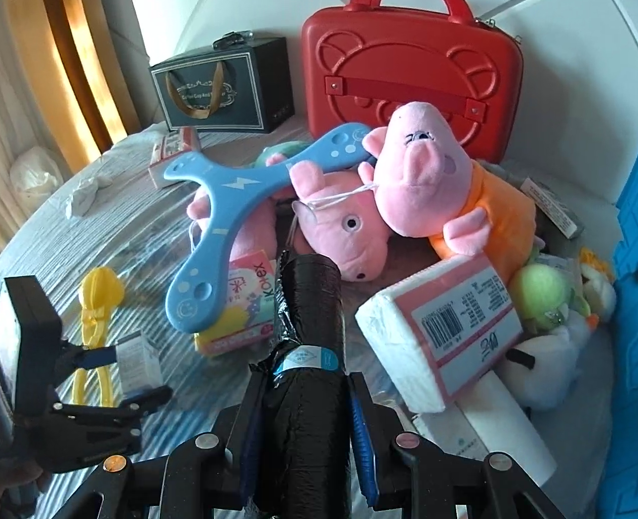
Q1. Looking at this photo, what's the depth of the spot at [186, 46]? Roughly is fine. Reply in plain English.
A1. 0.57 m or so.

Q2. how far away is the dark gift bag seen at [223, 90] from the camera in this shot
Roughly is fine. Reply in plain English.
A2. Roughly 0.51 m from the viewpoint.

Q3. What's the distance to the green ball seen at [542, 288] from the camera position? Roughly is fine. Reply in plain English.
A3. That's 0.22 m.

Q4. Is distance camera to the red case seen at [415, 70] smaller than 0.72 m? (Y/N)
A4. Y.

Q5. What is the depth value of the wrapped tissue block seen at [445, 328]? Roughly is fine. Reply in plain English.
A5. I'd estimate 0.19 m.

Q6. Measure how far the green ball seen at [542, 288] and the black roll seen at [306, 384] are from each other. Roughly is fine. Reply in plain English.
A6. Close to 0.23 m.

